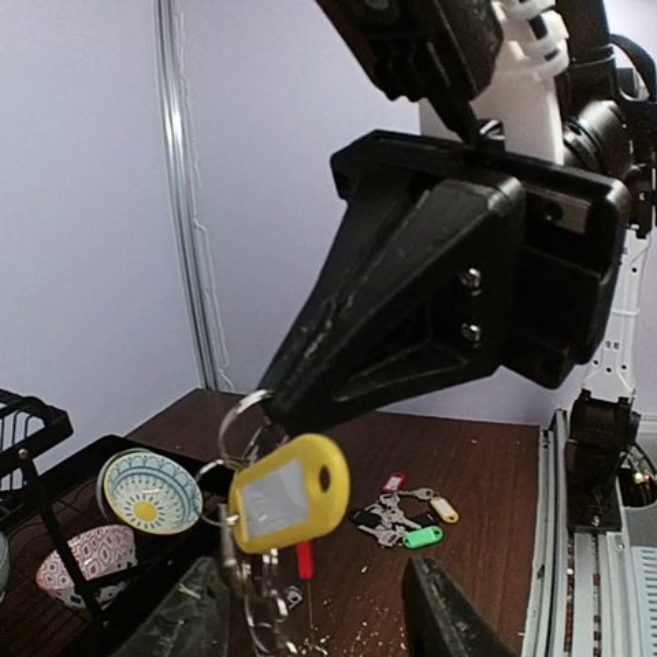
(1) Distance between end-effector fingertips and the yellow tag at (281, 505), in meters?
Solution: The yellow tag at (281, 505) is 0.018 meters away.
